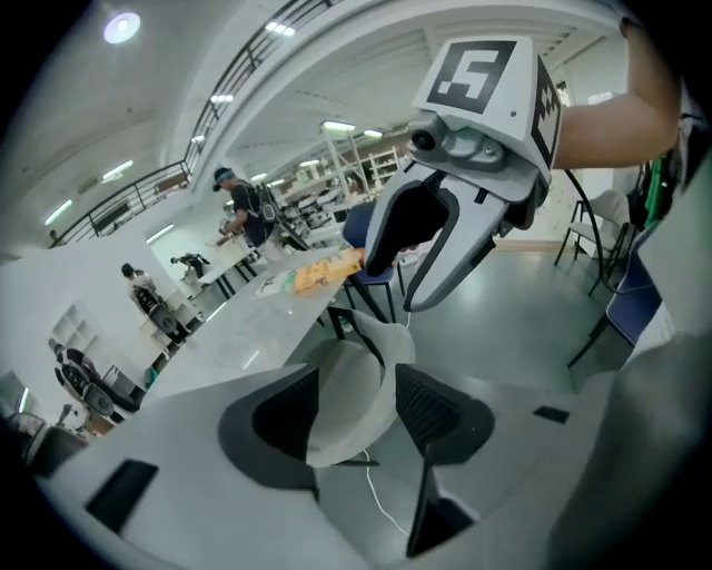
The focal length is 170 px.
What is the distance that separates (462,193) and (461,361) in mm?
1124

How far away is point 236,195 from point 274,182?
1.440m

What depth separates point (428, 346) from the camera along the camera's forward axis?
1.060m

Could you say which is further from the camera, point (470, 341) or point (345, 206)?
point (345, 206)

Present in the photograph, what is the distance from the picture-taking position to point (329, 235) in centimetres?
266.4

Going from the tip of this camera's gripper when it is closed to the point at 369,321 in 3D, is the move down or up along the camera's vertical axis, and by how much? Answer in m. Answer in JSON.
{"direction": "down", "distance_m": 0.068}

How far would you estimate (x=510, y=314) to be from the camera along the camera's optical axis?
3.238 feet

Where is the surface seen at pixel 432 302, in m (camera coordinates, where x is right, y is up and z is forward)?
(0.051, -0.014, 0.110)

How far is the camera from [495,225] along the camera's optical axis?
0.265 feet

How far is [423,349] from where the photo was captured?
106.3 cm

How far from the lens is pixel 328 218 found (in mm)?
3512

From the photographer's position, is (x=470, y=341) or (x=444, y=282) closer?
(x=444, y=282)

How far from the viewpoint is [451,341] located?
1.030m

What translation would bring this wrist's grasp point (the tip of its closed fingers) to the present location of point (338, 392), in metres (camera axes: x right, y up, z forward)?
(-0.084, -0.356, 0.446)

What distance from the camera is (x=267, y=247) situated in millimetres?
1580

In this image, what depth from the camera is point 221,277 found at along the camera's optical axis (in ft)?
5.411

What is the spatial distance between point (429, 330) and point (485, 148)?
1251 millimetres

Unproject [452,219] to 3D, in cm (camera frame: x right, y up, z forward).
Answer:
(6.0, 4.0, 9.6)

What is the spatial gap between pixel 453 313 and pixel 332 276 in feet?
3.496

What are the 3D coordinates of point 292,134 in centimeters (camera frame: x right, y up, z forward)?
(-148.4, 328.6, 284.0)

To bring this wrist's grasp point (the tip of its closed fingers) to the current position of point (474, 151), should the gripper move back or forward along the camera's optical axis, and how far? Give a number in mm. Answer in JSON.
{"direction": "back", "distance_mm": 35}

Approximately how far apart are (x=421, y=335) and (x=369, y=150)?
22.352 ft

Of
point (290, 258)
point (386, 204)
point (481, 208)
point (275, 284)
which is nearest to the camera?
point (481, 208)

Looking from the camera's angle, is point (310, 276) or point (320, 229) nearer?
point (310, 276)

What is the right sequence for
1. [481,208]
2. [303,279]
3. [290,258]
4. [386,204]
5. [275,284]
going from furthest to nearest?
1. [290,258]
2. [275,284]
3. [303,279]
4. [386,204]
5. [481,208]

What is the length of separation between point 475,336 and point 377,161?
677.7 centimetres

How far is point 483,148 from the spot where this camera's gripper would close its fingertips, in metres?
0.157
